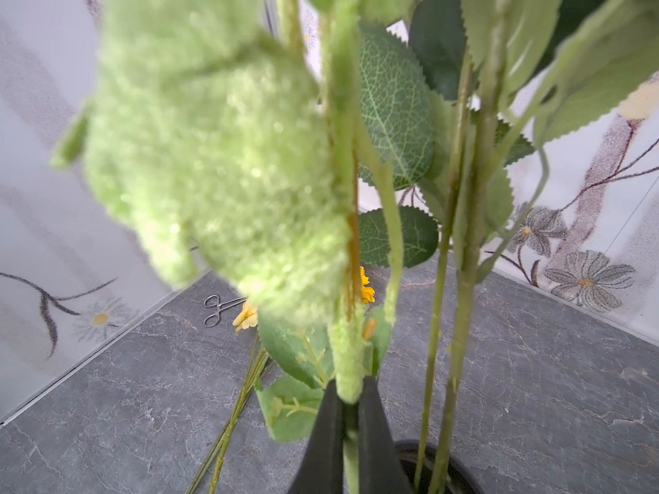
[request] Let me know the depth of point (209, 446).
1. 3 in
2. 9 in
3. 5 in
4. 14 in
[reply] 4
[request] Can you tell how far point (573, 302) is from the camera?
1. 17 in
2. 31 in
[reply] 1
[request] Estimate how far from the lens point (162, 377) is.
1. 31 in
2. 17 in
3. 5 in
4. 10 in
[reply] 2
